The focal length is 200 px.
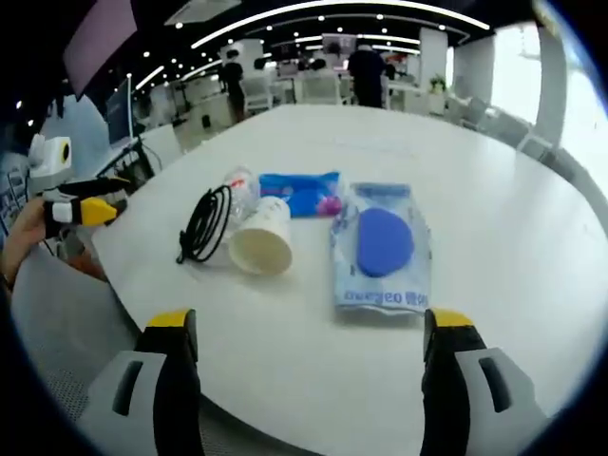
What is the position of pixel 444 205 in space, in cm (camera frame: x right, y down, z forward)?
(23.7, -3.2, 29.3)

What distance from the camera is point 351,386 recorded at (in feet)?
0.43

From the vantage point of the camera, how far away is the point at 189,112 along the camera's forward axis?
3.71 m

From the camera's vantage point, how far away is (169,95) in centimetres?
316.1

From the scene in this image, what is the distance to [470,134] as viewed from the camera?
65.0 cm

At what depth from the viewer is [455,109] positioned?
191.3cm

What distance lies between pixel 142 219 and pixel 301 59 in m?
3.79

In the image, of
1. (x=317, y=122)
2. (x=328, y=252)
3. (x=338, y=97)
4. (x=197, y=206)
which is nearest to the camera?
(x=328, y=252)

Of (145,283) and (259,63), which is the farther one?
(259,63)

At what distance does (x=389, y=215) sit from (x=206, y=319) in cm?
26.7

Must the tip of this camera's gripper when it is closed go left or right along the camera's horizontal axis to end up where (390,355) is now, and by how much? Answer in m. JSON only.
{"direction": "right", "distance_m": 0.066}

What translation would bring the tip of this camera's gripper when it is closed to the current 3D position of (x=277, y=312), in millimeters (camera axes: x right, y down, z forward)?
(-42, 36, 65)

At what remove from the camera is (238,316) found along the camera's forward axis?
18.9 cm

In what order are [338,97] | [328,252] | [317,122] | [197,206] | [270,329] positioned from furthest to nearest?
[338,97] > [317,122] > [197,206] > [328,252] > [270,329]

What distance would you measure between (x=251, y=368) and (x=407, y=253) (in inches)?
8.21

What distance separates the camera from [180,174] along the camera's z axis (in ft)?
1.57

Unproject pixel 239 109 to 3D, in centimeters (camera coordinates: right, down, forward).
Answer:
(-120.4, -202.0, 300.8)

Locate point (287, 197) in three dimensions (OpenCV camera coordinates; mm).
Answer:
(-33, -43, 317)

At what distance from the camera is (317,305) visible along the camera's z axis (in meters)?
0.20

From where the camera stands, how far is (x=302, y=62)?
9.028ft

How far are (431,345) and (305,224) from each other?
23.2 cm

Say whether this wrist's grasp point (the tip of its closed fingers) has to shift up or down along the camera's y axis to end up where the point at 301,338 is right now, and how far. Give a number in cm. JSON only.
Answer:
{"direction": "down", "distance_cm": 5.4}

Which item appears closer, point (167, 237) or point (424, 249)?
point (424, 249)

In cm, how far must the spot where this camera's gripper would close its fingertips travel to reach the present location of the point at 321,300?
7.5

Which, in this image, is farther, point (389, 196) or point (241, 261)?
point (389, 196)

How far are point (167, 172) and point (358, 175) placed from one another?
564mm

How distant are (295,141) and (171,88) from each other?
16.526 ft
